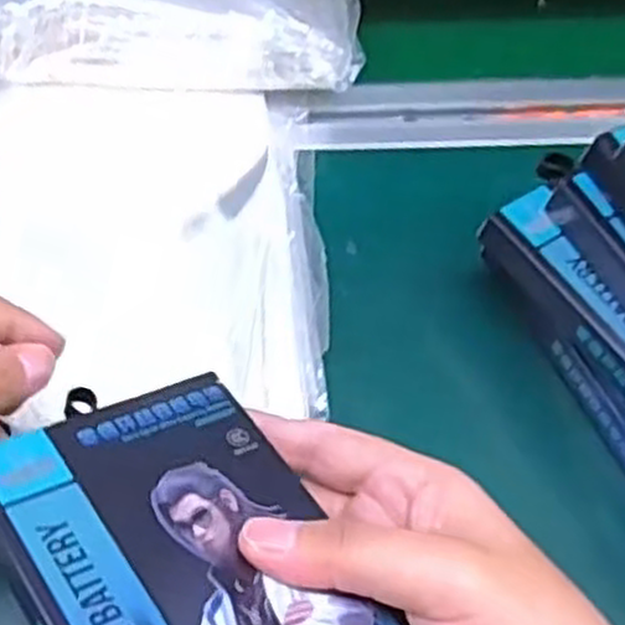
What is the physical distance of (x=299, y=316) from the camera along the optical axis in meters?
0.38

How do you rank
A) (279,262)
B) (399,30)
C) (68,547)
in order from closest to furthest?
(68,547)
(279,262)
(399,30)

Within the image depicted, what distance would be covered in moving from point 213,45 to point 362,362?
15.8 cm

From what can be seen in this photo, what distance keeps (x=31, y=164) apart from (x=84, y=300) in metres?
0.08

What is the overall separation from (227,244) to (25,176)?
3.85 inches

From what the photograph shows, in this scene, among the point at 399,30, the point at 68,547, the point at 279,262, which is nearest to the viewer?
the point at 68,547

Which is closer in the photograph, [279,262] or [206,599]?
[206,599]

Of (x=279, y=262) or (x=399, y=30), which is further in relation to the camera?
(x=399, y=30)

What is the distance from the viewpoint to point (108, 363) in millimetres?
351

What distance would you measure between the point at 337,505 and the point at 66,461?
91mm

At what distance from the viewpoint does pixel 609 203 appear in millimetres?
363

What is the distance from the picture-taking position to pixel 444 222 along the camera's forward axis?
16.98 inches

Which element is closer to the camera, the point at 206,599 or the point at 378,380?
the point at 206,599

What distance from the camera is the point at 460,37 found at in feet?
2.26

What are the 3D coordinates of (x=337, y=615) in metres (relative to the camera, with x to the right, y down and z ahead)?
(0.007, 0.087, 0.254)

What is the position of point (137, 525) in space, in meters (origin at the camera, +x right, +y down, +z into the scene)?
(-0.051, 0.062, 0.253)

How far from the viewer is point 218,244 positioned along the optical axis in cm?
40.3

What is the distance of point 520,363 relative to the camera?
0.41 metres

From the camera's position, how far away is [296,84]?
1.435 feet

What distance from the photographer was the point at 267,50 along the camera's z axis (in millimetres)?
424

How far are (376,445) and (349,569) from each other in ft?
0.18

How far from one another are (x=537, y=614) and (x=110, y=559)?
115 mm

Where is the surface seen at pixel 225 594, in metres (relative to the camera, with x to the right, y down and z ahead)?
(-0.025, 0.080, 0.246)
